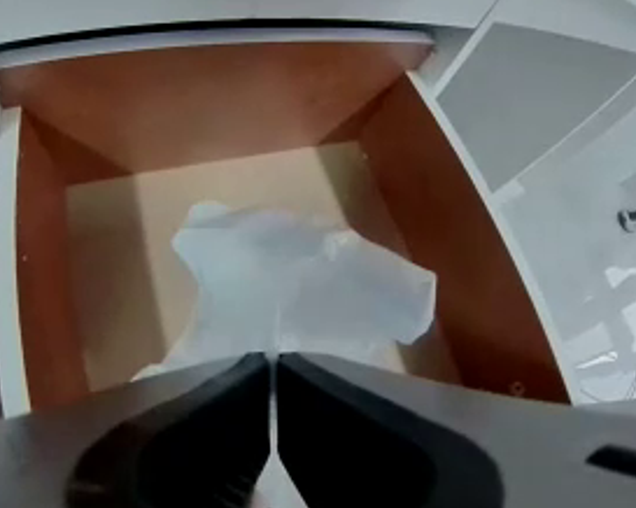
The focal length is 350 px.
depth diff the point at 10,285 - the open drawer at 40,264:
-1.4 in.
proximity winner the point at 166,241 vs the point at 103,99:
The point at 103,99.
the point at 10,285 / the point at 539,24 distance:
15.8 in.
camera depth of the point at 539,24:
9.4 in.
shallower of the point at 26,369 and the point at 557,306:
The point at 26,369.
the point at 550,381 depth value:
8.8 in.
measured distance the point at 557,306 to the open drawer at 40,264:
53.8 in.
